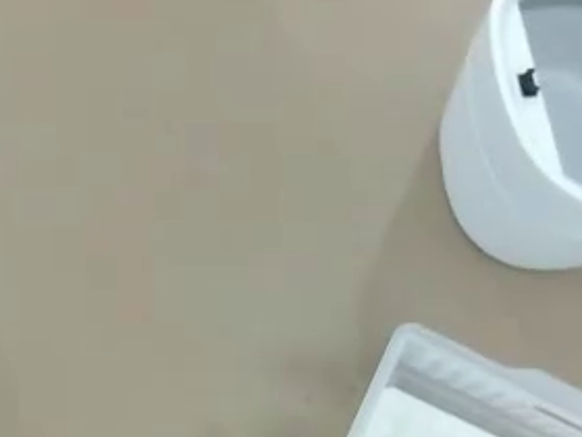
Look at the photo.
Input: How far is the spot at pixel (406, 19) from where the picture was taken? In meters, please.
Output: about 0.477 meters
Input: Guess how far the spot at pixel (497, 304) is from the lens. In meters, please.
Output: about 0.430 meters
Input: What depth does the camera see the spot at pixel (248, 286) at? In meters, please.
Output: about 0.434 meters
